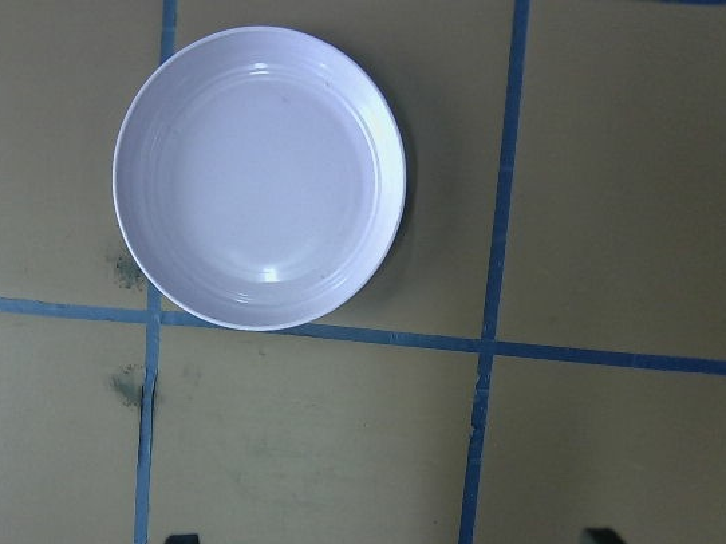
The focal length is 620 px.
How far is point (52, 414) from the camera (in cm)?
46.6
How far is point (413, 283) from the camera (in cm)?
42.8
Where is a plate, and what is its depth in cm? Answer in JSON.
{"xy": [260, 157], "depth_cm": 42.9}
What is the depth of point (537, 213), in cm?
41.5
